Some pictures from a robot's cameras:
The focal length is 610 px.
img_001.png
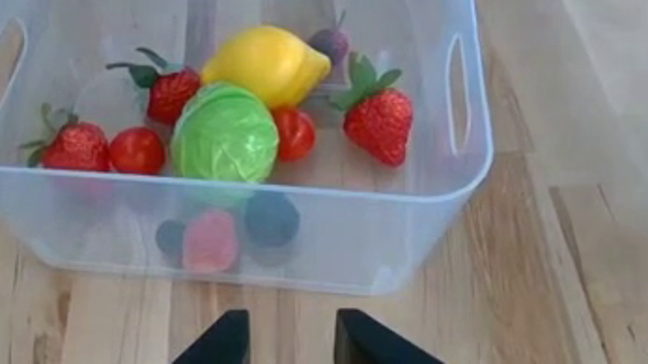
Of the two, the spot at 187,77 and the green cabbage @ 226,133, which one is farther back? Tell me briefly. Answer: the spot at 187,77
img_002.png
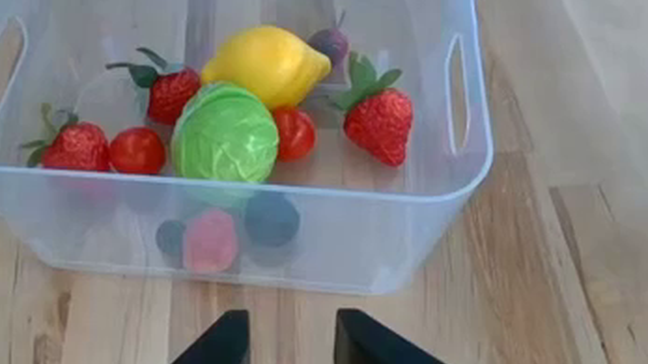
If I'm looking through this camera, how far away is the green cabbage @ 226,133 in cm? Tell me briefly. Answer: Estimated at 25.2 cm.
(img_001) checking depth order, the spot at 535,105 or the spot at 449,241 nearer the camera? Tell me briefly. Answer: Should be the spot at 449,241.
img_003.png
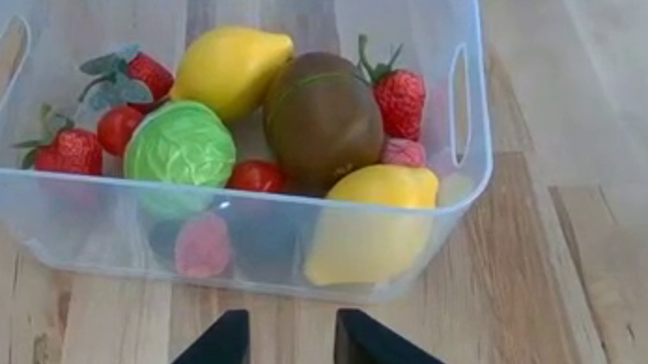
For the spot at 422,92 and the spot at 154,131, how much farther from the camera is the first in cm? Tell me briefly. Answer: Depth difference is 4.7 cm.
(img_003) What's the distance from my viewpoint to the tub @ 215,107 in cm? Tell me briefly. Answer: About 28.8 cm from the camera.
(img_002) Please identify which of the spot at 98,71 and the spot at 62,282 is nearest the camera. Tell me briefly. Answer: It's the spot at 62,282.
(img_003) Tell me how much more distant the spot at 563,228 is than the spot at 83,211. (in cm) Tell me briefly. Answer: Around 7.7 cm, I think.
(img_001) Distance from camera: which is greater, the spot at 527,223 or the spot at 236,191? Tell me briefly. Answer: It would be the spot at 527,223.
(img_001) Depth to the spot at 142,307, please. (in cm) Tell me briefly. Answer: Estimated at 25.0 cm.
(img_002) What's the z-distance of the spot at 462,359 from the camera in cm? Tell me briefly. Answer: Looks like 24.9 cm.
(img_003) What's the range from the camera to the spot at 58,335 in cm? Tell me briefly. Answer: Looks like 23.9 cm.
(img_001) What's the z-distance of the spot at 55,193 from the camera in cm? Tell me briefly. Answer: Looks like 20.4 cm.
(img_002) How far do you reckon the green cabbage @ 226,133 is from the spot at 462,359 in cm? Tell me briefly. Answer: It comes to 13.2 cm.
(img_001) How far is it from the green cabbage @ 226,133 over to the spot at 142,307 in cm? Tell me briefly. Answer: 8.2 cm
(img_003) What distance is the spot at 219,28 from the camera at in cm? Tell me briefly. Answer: About 30.1 cm.
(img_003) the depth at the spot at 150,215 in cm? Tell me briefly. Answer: Somewhere near 21.5 cm.
